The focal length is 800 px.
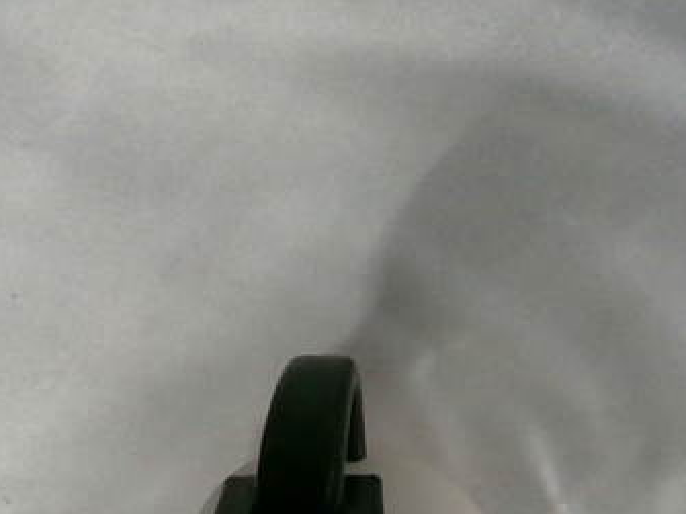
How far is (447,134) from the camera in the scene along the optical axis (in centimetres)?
19.0

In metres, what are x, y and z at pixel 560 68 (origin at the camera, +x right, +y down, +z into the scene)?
(0.050, -0.044, 0.181)

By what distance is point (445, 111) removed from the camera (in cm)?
18.7

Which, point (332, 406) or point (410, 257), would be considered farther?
point (410, 257)

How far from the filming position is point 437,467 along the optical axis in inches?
8.85

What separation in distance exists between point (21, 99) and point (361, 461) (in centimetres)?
12.2

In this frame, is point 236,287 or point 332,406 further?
point 236,287

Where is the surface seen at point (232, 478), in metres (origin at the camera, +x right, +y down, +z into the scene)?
(-0.022, 0.045, 0.163)

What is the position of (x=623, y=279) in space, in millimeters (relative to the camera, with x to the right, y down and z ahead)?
(71, 6, 198)

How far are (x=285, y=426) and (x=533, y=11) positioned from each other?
0.107 m

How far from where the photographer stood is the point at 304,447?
136mm

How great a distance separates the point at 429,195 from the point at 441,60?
1.31 inches

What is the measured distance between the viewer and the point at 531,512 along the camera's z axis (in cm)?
22.8

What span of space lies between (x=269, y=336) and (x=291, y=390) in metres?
0.068

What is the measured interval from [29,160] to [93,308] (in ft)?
0.141

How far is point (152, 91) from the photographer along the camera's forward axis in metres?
0.193

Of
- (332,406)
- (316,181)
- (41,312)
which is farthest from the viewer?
(41,312)

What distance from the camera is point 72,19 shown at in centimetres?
18.8

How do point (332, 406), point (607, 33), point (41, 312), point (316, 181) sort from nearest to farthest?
point (332, 406)
point (607, 33)
point (316, 181)
point (41, 312)

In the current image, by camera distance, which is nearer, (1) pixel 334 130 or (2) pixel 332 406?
(2) pixel 332 406

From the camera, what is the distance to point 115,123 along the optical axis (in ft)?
0.646

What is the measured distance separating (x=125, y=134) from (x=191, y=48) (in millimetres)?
28

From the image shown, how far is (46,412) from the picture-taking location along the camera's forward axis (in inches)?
9.10
